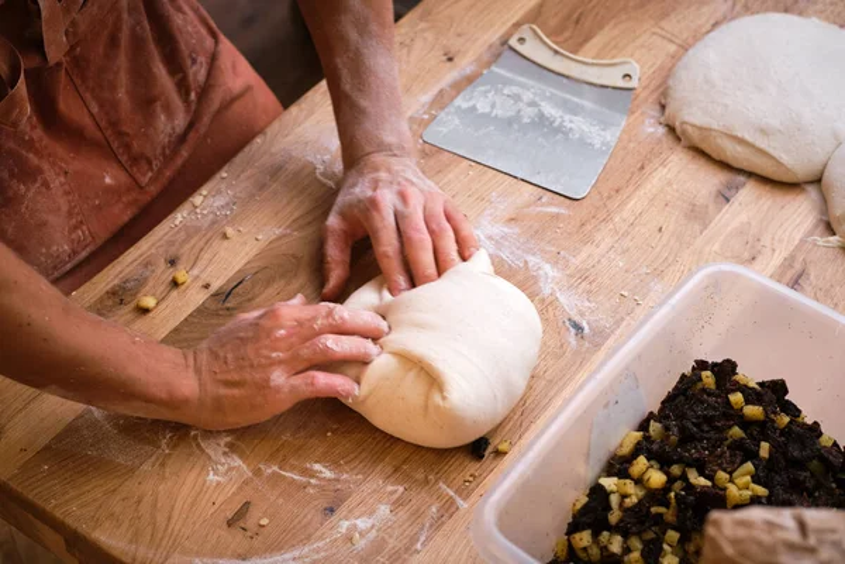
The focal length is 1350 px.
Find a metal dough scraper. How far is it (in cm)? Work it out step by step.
Pixel: (541, 116)
Opposite edges: (426, 130), (628, 102)
Size in the image = sqrt((628 - 426)^2 + (130 - 102)^2) = 204 px
Physical size ≈ 17.0 cm
Distance from the camera = focal length * physical size / size in the image = 1350 * 17.0 / 204 = 112.5 cm
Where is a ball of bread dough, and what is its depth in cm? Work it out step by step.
Pixel: (447, 356)
Opposite edges: (375, 425), (516, 288)
Size in the image = sqrt((516 - 375)^2 + (425 - 288)^2) = 197 px
Physical size ≈ 13.4 cm
Distance from the camera = focal length * physical size / size in the image = 1350 * 13.4 / 197 = 91.8 cm
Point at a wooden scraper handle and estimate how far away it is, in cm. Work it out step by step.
Pixel: (573, 62)
Opposite edges: (510, 40), (638, 83)
Size in the image = sqrt((638 - 510)^2 + (83 - 40)^2) = 135 px
Physical size ≈ 11.6 cm
Distance from the camera = focal length * physical size / size in the image = 1350 * 11.6 / 135 = 116.0 cm
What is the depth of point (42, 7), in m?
0.965
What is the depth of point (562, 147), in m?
1.098
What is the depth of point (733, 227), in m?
1.041
